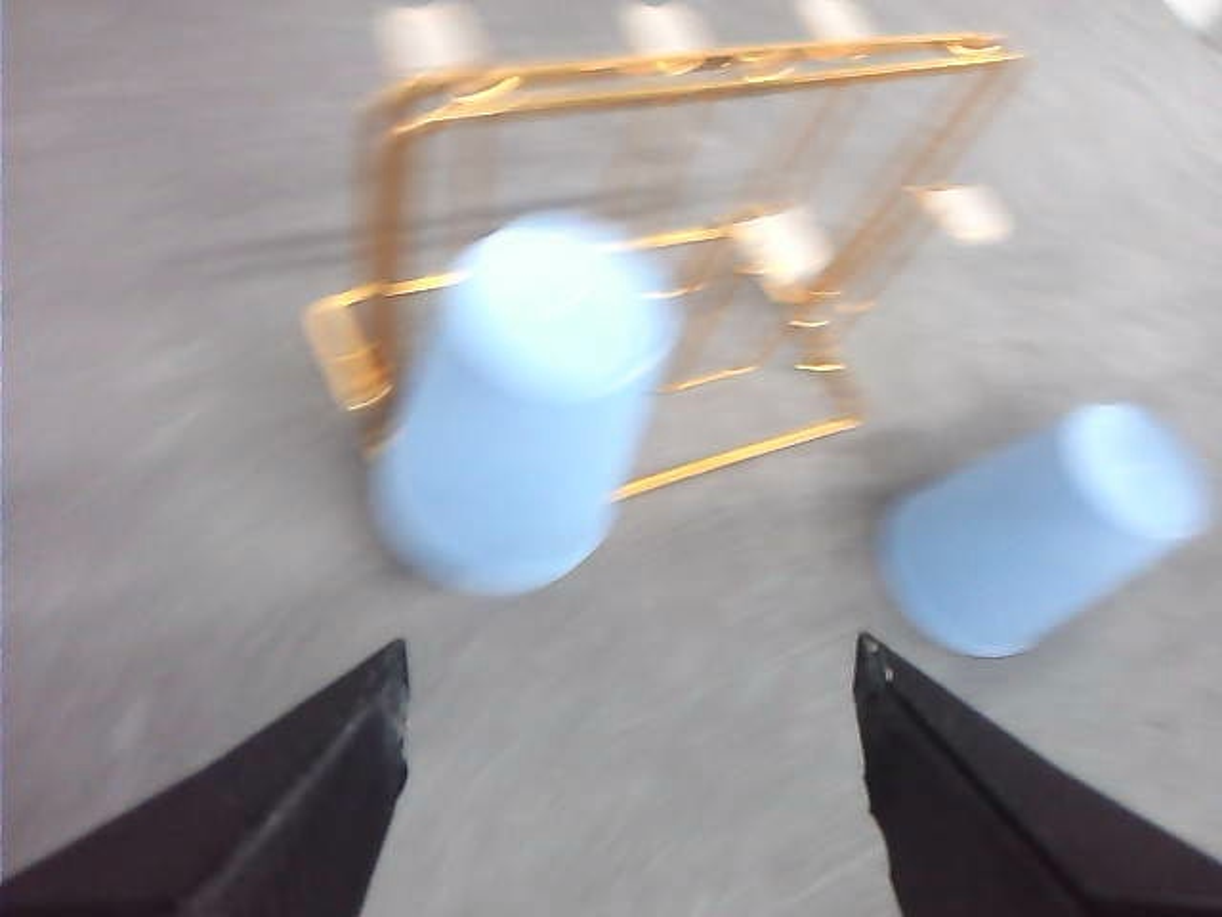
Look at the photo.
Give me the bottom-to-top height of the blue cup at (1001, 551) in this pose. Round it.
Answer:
The blue cup at (1001, 551) stands 11 cm high.
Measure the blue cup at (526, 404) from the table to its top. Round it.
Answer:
The blue cup at (526, 404) rises 15 cm from the table.
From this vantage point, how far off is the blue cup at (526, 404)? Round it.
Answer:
The estimated depth of the blue cup at (526, 404) from the camera is 22 cm.
